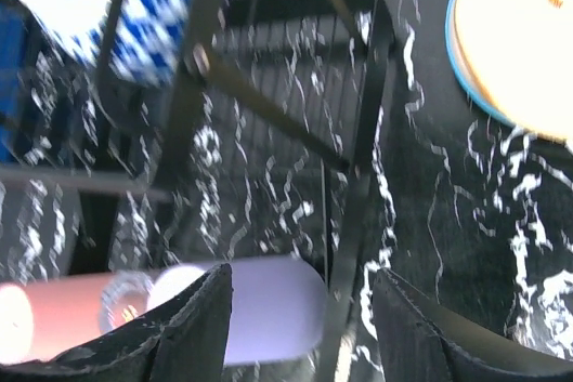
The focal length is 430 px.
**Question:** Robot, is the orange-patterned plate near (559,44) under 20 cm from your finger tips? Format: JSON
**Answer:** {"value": false}

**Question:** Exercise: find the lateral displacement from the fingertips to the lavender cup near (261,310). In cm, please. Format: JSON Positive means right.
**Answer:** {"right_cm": -2.6}

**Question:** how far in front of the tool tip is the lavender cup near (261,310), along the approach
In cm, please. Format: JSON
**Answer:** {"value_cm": 5.5}

